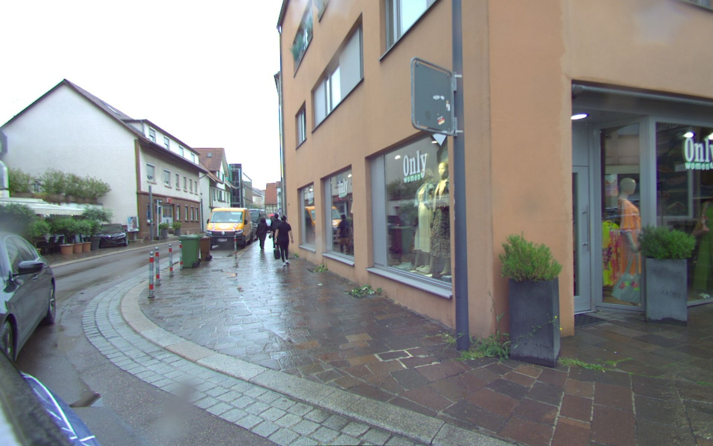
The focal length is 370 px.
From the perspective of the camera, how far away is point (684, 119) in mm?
5068

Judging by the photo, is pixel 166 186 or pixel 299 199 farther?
pixel 166 186

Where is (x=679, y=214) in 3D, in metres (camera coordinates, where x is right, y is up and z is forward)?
(8.50, 0.18, 9.57)

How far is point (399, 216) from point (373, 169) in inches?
55.0

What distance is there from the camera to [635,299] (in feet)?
16.7

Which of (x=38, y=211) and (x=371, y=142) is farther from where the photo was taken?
(x=38, y=211)

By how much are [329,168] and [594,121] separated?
6.33 m

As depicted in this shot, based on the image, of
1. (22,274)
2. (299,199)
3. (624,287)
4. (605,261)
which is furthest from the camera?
(299,199)

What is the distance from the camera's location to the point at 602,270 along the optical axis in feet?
17.3

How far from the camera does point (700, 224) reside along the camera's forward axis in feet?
24.2

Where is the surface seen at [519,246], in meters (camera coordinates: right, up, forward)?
(1.79, -0.25, 3.94)

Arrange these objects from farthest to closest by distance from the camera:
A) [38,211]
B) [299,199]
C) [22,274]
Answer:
1. [38,211]
2. [299,199]
3. [22,274]

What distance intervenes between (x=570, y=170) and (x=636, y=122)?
1.72 metres

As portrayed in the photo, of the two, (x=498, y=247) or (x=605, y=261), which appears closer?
(x=498, y=247)

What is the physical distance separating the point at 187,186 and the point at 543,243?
38736 millimetres

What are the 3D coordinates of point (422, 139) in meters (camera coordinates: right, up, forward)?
(1.10, 1.21, 5.64)

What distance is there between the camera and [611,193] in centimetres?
524

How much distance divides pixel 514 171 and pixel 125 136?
95.7 ft

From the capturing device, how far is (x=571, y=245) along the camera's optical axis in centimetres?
424

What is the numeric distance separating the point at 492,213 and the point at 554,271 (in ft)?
2.78

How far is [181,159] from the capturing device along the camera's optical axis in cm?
3613

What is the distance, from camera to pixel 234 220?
2203 centimetres

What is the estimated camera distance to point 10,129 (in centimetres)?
2538
